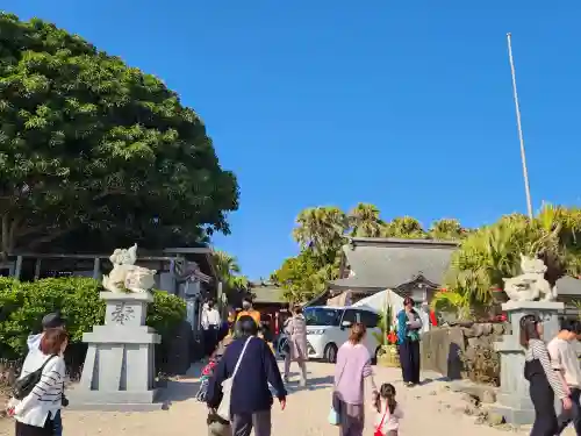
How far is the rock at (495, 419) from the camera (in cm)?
932.0
